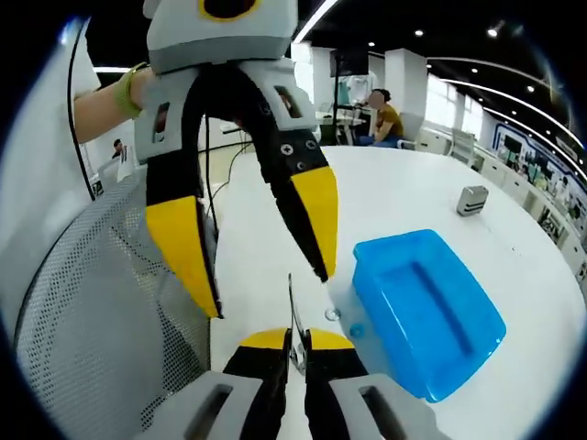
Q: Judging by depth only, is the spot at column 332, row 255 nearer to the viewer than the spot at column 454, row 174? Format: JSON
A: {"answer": true}
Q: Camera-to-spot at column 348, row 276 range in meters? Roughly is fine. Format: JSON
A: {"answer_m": 0.22}
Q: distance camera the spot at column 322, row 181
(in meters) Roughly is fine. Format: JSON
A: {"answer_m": 0.08}
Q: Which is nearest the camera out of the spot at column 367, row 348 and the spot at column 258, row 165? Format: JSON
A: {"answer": "spot at column 367, row 348"}
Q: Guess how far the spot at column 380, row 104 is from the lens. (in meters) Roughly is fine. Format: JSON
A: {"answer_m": 1.55}
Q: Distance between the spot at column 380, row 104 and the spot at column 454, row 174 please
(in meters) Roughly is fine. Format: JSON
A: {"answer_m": 1.54}
